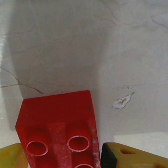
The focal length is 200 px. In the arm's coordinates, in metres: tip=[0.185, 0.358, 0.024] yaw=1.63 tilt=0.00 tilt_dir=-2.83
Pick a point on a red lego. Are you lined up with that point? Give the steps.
Red lego: at (56, 128)
Where the gripper would land: (64, 153)
Gap right in the image: about -0.003 m
Gap up in the image: about 0.021 m
Image right, in the arm's axes = (cos(yaw), sin(yaw)) = (cos(1.63), sin(1.63)) = (-0.059, 0.998)
Image up, in the arm's axes = (-sin(yaw), cos(yaw)) = (-0.998, -0.059)
Move = gap right * image right + gap up * image up = -0.003 * (-0.059, 0.998) + 0.021 * (-0.998, -0.059) = (-0.021, -0.004) m
Target = tip + move = (0.185, 0.358) + (-0.021, -0.004) = (0.164, 0.354) m
Length of the move = sqrt((-0.021)^2 + (-0.004)^2) = 0.021 m
Lined up (within 0.02 m)? 0.021 >= 0.02, so no
